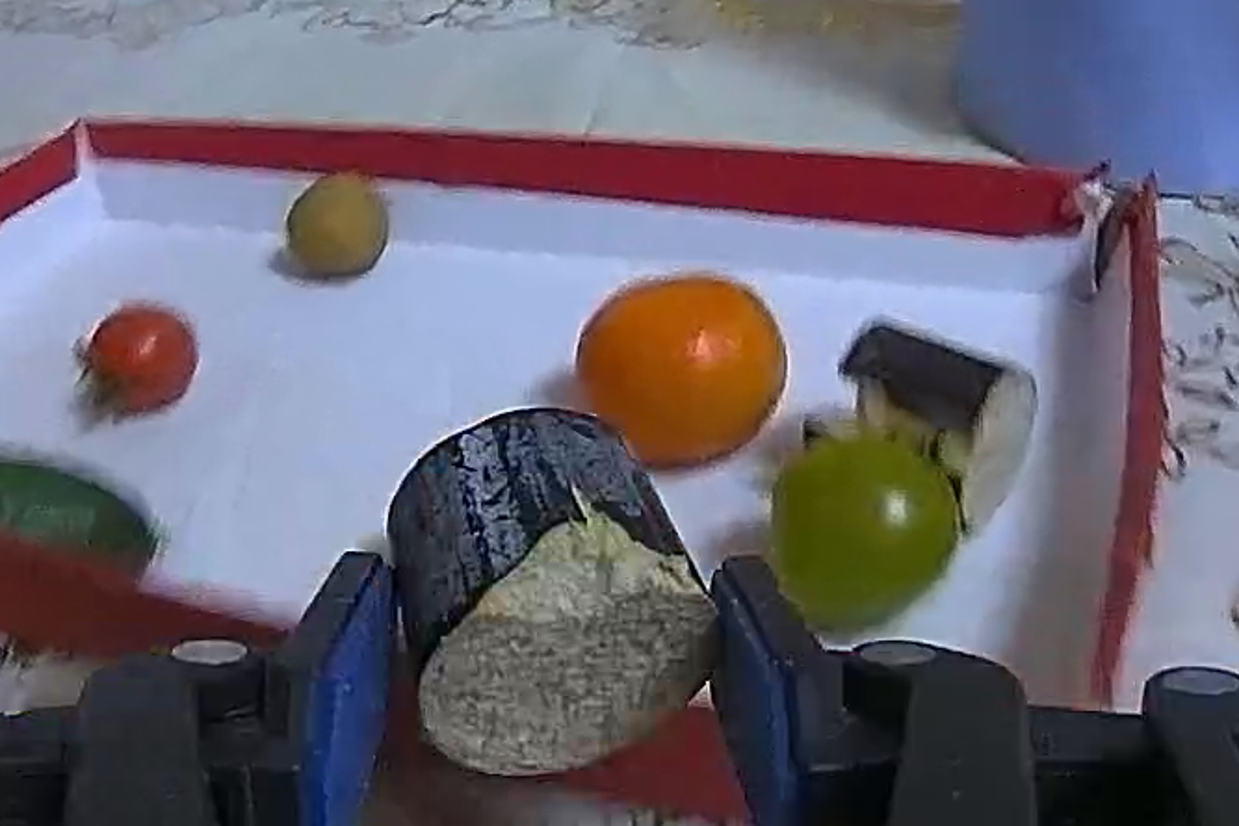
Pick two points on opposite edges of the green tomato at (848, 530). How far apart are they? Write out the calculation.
Actual span: about 3.3 cm
Edge pixels: (771, 530), (957, 530)
Apparent span = 957 - 771 = 186 px
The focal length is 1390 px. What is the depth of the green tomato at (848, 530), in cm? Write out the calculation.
Depth = focal length * actual span / apparent span = 1390 * 3.3 / 186 = 24.7 cm
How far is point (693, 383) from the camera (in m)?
0.284
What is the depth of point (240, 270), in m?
0.397
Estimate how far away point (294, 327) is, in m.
0.364
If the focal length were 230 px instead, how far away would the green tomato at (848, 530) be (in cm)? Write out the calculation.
Depth = focal length * actual span / apparent span = 230 * 3.3 / 186 = 4.1 cm
